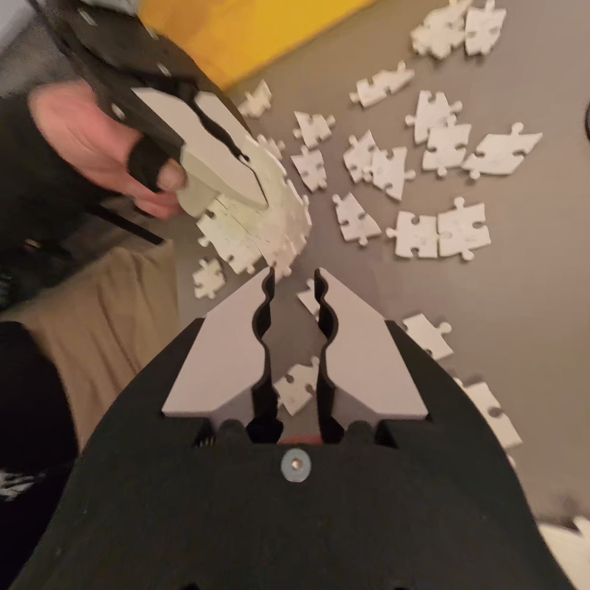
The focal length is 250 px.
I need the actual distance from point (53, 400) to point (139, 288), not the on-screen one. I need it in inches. 5.4 inches
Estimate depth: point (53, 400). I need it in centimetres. 24.5 centimetres
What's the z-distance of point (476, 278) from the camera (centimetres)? 14.7 centimetres
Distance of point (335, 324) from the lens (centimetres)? 9.4 centimetres
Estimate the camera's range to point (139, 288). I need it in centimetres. 31.3 centimetres
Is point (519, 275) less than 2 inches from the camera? Nope
